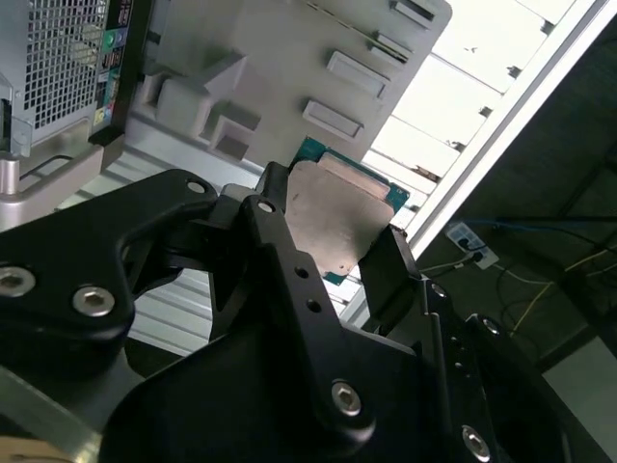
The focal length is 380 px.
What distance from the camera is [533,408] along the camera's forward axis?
9.0cm

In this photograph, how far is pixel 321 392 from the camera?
0.202ft

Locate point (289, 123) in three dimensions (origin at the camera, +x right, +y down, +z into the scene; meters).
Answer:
(-0.017, -0.102, 0.373)

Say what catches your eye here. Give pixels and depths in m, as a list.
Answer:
- cpu (336, 206): 0.147 m

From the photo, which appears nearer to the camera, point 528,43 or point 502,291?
point 528,43

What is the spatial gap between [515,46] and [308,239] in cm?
30.3

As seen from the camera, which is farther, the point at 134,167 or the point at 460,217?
the point at 460,217

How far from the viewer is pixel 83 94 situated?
0.30 meters

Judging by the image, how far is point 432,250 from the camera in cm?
142.2

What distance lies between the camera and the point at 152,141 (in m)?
0.40

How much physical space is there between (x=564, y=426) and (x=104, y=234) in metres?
0.11

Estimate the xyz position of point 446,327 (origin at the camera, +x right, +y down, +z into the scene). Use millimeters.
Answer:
(37, 26, 100)

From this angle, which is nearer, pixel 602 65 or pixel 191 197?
pixel 191 197

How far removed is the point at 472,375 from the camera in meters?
0.09

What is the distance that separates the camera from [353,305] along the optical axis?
1.651 feet

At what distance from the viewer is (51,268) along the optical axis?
0.211ft

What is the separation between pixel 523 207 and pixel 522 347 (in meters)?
0.73

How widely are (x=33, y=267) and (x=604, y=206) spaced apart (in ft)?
5.24
